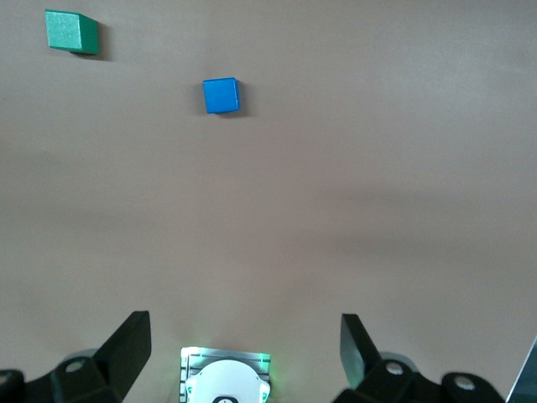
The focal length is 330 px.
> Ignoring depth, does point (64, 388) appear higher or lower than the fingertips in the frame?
Lower
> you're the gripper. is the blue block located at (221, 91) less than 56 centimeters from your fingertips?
Yes
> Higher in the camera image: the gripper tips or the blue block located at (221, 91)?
The blue block located at (221, 91)
